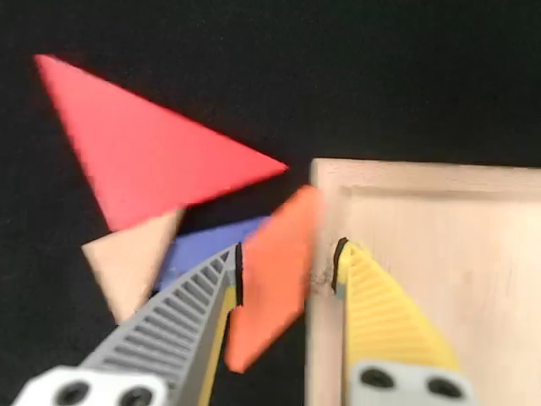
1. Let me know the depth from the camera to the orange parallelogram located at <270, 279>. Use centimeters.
Depth: 14.8 cm.
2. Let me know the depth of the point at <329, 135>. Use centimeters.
Depth: 15.3 cm.
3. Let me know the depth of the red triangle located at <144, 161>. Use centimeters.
Depth: 14.0 cm.
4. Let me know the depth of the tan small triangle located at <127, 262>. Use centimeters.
Depth: 13.8 cm.
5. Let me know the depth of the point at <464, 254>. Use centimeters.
Depth: 16.0 cm.
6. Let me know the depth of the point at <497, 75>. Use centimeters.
Depth: 15.8 cm.
